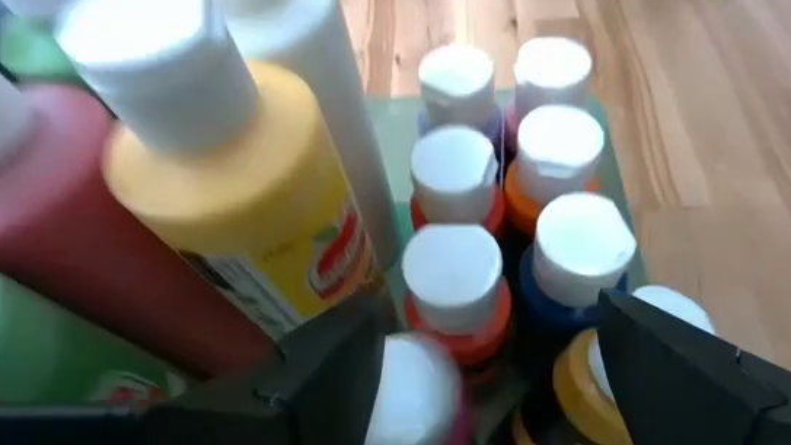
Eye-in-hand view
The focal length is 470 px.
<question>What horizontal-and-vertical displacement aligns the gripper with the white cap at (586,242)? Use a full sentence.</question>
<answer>Lining the jaws up with the white cap at (586,242) requires a translation of 0.026 metres to the right and 0.010 metres up.</answer>
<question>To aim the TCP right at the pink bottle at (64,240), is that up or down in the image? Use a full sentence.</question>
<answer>Judging by the wrist camera, the tool tip reaches alignment with the pink bottle at (64,240) by moving up.</answer>
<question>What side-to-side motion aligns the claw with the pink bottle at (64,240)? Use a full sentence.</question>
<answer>To be in line with the pink bottle at (64,240), the fingertips should slide 0.096 metres to the left.</answer>
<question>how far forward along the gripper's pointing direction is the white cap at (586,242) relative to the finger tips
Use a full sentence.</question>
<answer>Along where the gripper points, the separation between its tips and the white cap at (586,242) is 0.022 metres.</answer>
